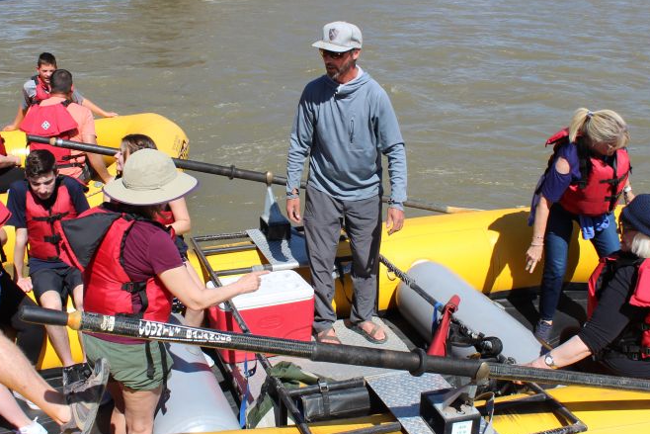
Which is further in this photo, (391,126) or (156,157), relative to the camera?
(391,126)

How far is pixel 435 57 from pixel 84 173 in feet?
36.1

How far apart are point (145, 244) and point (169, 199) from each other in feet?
0.62

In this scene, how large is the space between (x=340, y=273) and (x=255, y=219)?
3.63 meters

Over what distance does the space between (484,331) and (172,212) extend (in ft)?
5.73

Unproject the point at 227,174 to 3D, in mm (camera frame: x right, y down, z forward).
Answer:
(-626, -274, 4649)

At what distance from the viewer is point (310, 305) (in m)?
3.77

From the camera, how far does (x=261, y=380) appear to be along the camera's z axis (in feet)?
12.1

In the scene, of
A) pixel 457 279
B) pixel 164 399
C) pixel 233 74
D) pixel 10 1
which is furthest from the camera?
pixel 10 1

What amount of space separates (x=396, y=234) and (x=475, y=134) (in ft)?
21.4

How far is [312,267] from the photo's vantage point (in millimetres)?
3853

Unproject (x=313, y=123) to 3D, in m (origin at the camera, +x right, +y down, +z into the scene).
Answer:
(-0.06, -0.47, 3.60)

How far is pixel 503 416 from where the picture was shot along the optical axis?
2890 mm

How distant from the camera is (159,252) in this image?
2681mm

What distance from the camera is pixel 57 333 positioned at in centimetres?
364

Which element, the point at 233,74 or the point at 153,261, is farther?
the point at 233,74

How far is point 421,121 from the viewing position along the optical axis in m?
11.5

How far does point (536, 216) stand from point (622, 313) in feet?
4.10

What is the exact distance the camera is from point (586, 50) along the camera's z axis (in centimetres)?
1606

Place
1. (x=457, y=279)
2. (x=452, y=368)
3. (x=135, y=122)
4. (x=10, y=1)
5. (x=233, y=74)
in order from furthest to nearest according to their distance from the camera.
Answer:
(x=10, y=1) > (x=233, y=74) > (x=135, y=122) > (x=457, y=279) > (x=452, y=368)

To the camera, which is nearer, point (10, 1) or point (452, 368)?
point (452, 368)

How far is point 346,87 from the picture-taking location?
342 cm

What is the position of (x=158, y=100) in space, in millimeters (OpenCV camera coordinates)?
(-2839, -1989, 12245)
